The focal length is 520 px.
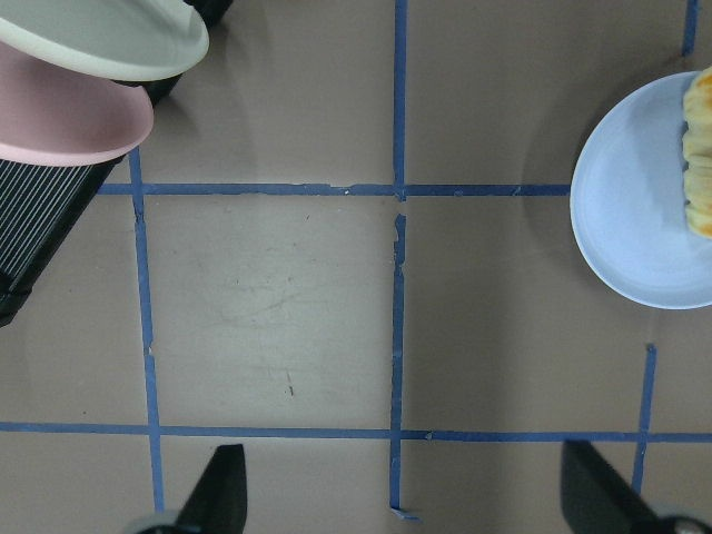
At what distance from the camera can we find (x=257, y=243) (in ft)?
1.580

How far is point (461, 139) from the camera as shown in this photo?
0.454 m

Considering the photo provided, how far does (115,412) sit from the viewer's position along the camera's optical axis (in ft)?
1.722

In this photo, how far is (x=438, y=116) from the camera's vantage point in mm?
450

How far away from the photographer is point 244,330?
50.2 centimetres

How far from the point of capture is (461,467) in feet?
1.736

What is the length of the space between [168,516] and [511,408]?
1.241 ft

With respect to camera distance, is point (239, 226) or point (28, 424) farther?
point (28, 424)

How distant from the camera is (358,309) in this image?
494mm

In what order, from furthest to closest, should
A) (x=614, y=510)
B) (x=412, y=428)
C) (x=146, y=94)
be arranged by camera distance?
1. (x=412, y=428)
2. (x=146, y=94)
3. (x=614, y=510)

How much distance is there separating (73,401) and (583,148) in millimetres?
537

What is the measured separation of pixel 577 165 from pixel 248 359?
0.348 metres

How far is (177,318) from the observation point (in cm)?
50.1

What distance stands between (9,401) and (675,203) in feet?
2.189

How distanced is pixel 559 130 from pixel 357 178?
17.9 centimetres

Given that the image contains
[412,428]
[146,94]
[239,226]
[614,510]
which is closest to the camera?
[614,510]

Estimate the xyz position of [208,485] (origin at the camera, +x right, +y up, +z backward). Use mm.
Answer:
(-35, -50, -118)

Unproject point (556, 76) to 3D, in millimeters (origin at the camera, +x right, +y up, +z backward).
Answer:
(162, 160, -439)

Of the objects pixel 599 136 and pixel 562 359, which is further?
pixel 562 359

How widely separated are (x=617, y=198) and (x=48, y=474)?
2.063 ft

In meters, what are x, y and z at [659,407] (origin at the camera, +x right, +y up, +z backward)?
(0.288, -0.140, -0.509)

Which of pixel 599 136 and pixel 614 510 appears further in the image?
pixel 599 136

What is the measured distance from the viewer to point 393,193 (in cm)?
46.7
